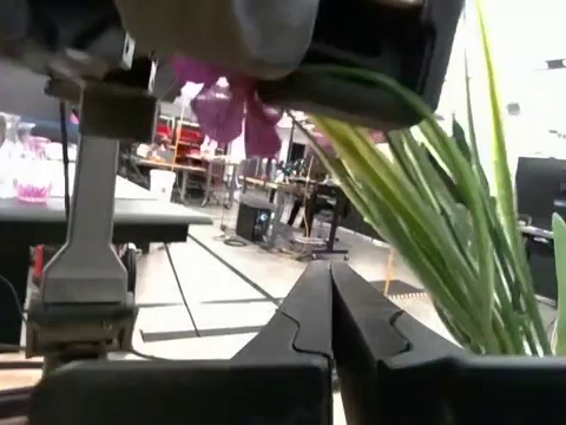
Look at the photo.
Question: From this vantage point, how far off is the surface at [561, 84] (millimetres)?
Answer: 3126 millimetres.

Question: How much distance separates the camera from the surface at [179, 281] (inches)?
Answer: 126.1 inches.

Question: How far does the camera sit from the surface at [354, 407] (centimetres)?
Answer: 7.7 centimetres.

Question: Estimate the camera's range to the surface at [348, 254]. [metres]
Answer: 4.689 metres.

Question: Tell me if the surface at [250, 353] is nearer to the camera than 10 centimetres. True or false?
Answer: True.

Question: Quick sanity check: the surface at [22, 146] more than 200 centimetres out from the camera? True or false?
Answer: False.

